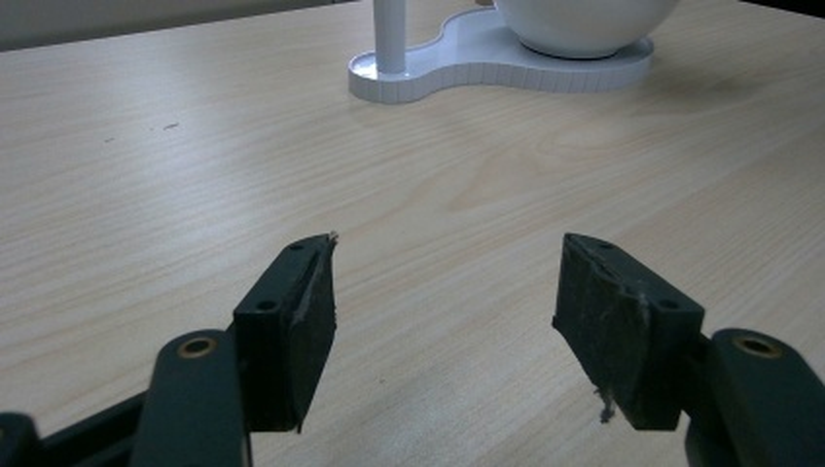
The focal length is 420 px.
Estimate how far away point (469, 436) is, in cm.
12.0
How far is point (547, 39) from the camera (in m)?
0.289
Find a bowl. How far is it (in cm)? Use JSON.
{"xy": [565, 28], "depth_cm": 27.4}
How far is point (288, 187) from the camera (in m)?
0.206
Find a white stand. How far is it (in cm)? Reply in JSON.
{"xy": [477, 53], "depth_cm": 30.6}
